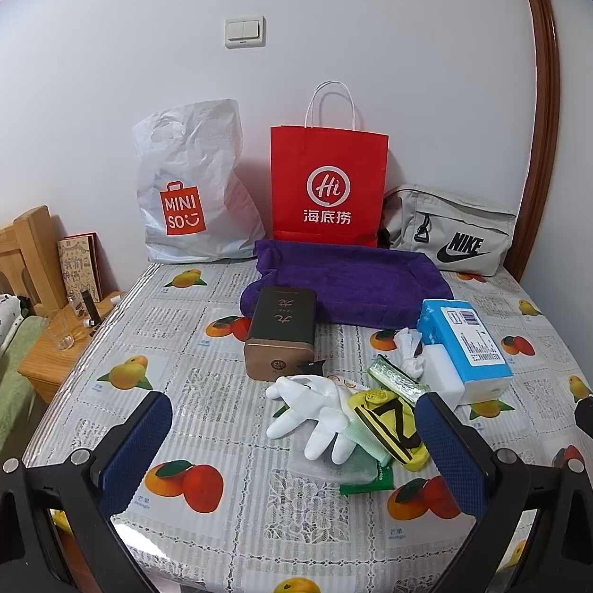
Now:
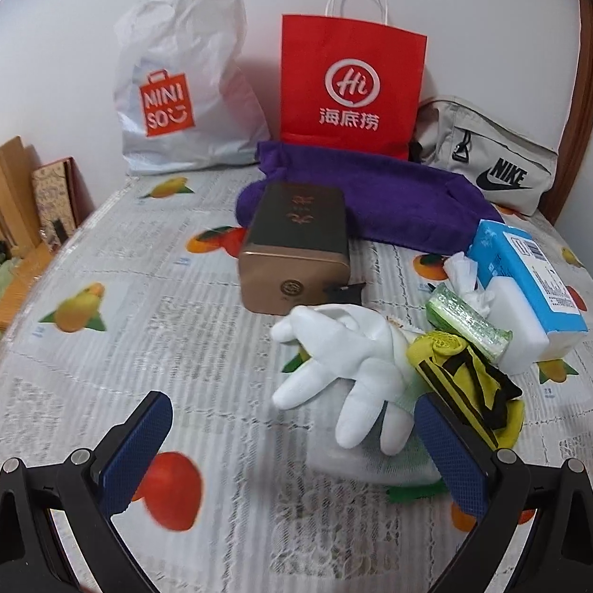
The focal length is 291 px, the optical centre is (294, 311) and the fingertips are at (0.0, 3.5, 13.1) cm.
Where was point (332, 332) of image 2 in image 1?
[300, 392]
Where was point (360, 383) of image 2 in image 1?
[320, 422]
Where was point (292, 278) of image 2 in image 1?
[278, 359]
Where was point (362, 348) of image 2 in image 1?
[319, 401]
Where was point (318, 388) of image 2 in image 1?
[294, 426]
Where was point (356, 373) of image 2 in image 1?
[317, 416]
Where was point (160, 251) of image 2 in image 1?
[186, 334]
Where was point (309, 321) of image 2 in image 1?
[286, 386]
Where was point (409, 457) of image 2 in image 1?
[352, 467]
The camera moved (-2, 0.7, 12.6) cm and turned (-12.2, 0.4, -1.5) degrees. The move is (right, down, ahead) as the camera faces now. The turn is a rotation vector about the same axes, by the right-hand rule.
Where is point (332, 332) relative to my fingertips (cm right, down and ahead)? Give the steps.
Match in image 1: (300, 392)
Lens distortion: small
Without the rotation = (300, 392) rotated by (12.2, -0.4, 1.5) degrees = (297, 328)
Shift in x = 297 − 332 = -35 px
Pixels from centre = 297 − 294 = 3 px
Depth = (focal length × move right − pixels from centre × move ahead) / shift = (291 × (-2) − 3 × 12.6) / (-35) = (-582 − 37.8) / (-35) = -619.8 / (-35) = 17.7 cm
Right of the camera = (x − centre x) × depth / focal length = (332 − 294) × 17.7 / 291 = 2.3 cm
Down from the camera = (y − centre y) × depth / focal length = (332 − 311) × 17.7 / 291 = 1.3 cm
Offset = (right, down, depth) − fingertips = (2.3, 1.3, 17.7) − (0.0, 3.5, 13.1) = (2.3, -2.2, 4.6) cm
Would the fingertips close on that exact spot? no
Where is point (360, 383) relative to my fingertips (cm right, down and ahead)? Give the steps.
Match in image 1: (320, 422)
Lens distortion: small
Without the rotation = (320, 422) rotated by (12.2, -0.4, 1.5) degrees = (315, 356)
Shift in x = 315 − 360 = -45 px
Pixels from centre = 315 − 294 = 21 px
Depth = (focal length × move right − pixels from centre × move ahead) / shift = (291 × (-2) − 21 × 12.6) / (-45) = (-582 − 264.6) / (-45) = -846.6 / (-45) = 18.8 cm
Right of the camera ≈ 4.4 cm
Down from the camera ≈ 4.8 cm
Offset = (right, down, depth) − fingertips = (4.4, 4.8, 18.8) − (0.0, 3.5, 13.1) = (4.4, 1.3, 5.7) cm
Would the fingertips close on that exact spot? no
